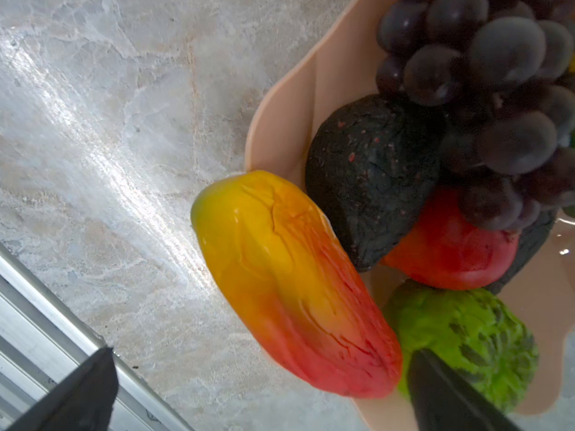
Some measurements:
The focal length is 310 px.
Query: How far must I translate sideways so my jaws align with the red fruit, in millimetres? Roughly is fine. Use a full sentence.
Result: The horizontal offset in the image from the tool tip to the red fruit is 85 mm to the right.
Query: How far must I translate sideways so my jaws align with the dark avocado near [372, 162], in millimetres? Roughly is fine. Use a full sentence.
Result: The horizontal offset in the image from the tool tip to the dark avocado near [372, 162] is 44 mm to the right.
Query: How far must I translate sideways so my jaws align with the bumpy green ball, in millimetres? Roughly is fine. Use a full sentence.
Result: The horizontal offset in the image from the tool tip to the bumpy green ball is 91 mm to the right.
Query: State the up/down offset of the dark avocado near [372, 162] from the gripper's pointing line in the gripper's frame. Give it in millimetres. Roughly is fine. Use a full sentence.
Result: Aligning the fingers with the dark avocado near [372, 162], as seen in the wrist camera, takes a vertical move of 37 mm up.
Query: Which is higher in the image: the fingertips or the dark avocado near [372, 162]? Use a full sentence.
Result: In the image, the dark avocado near [372, 162] appears higher than the fingertips.
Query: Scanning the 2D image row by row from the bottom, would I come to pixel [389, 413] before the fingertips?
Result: Yes.
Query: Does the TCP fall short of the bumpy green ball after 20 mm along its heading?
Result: yes
